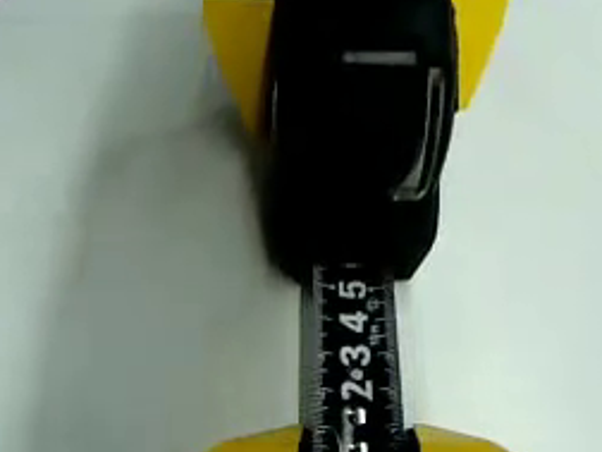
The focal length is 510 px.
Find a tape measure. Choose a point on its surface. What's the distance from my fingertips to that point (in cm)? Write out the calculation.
Where the fingertips would meet: pixel (378, 420), depth ≈ 12.5 cm
Tape measure: pixel (352, 400), depth ≈ 11.8 cm
Ahead = object depth - fingertip depth = 11.8 - 12.5 = -0.7 cm
Right of the fingertips ≈ -0.7 cm
Down from the fingertips ≈ -0.9 cm
Straight-line distance = √(ahead² + right² + down²) = √((-0.7)² + (-0.7)² + (-0.9)²) = 1.3 cm
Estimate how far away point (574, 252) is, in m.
0.167
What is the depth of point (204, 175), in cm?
18.4
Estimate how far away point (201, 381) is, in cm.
13.6
